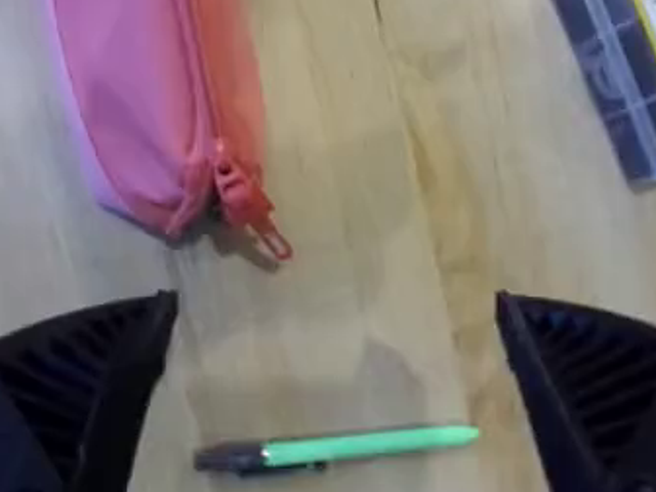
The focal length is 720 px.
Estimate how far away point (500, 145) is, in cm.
39.5
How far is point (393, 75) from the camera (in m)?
0.379
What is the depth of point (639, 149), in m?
0.394
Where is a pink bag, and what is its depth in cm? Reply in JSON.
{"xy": [159, 59], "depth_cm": 26.6}
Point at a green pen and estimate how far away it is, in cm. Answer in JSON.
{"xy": [280, 453], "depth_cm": 33.9}
